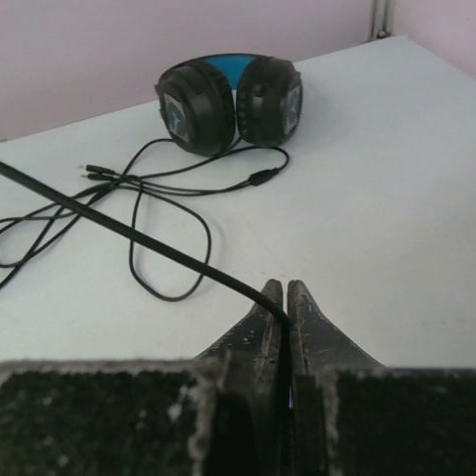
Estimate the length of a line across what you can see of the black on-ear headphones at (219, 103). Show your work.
True span ≈ 16.0 cm
Edge pixels: (161, 112), (301, 92)
Apparent span = sqrt((301 - 161)^2 + (112 - 92)^2) = 141 px
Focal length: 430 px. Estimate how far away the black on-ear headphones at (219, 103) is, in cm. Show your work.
Depth = focal length * true span / apparent span = 430 * 16.0 / 141 = 48.8 cm
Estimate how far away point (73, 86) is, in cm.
62.1
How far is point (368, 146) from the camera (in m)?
0.516
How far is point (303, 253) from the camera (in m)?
0.410
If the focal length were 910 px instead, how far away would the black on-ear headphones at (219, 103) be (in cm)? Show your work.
Depth = focal length * true span / apparent span = 910 * 16.0 / 141 = 103.3 cm
